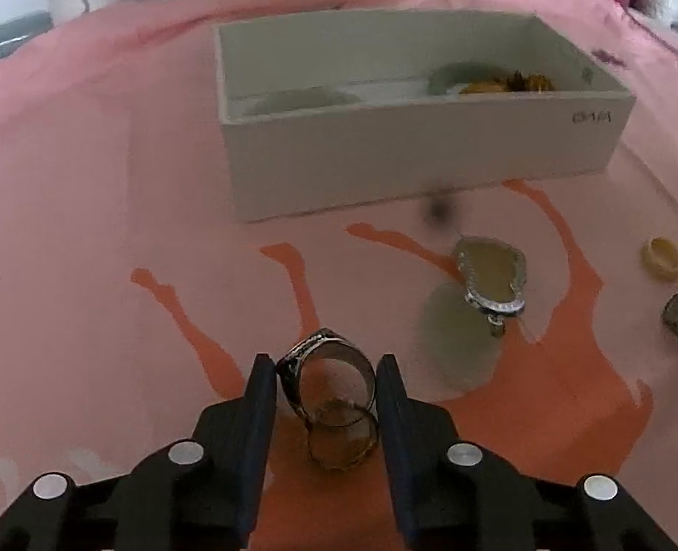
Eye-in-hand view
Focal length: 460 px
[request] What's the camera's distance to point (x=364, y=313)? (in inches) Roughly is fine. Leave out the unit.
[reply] 6
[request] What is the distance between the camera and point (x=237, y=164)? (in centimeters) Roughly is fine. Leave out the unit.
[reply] 15
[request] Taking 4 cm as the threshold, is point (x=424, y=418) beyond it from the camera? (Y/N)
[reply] Y.
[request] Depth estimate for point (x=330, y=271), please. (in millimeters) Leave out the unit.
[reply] 161
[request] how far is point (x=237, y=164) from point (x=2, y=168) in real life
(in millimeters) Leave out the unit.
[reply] 154
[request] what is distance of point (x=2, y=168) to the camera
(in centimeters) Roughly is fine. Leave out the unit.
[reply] 19
